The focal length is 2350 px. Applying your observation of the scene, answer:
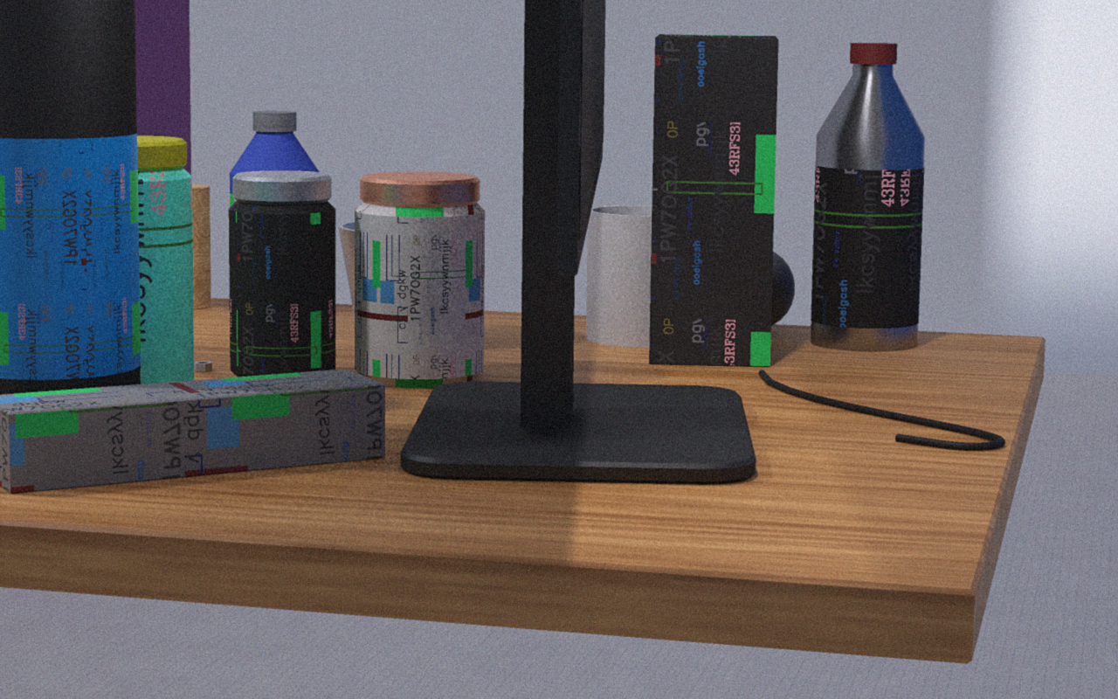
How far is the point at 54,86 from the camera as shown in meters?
1.104

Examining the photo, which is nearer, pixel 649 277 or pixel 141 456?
pixel 141 456

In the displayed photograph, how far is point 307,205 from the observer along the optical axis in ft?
4.378

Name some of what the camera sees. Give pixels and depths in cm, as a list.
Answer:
- box (713, 199): 142.1 cm

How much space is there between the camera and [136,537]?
0.993 metres

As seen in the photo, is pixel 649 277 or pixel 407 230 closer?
pixel 407 230

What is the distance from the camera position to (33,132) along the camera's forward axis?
110.5cm

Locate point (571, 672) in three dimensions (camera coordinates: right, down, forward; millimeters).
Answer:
(17, 441, 3210)

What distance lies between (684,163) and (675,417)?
0.833ft

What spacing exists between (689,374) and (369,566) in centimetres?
46.9

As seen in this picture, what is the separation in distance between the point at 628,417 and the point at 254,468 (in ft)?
0.674

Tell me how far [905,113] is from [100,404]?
0.625 metres

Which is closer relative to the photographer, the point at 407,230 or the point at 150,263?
the point at 150,263

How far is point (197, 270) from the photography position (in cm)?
164.9

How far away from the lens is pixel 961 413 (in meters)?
1.288

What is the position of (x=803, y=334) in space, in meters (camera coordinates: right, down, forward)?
(0.164, -0.010, 1.573)

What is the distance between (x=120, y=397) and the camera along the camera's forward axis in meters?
1.093

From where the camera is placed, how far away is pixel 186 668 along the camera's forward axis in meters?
3.204
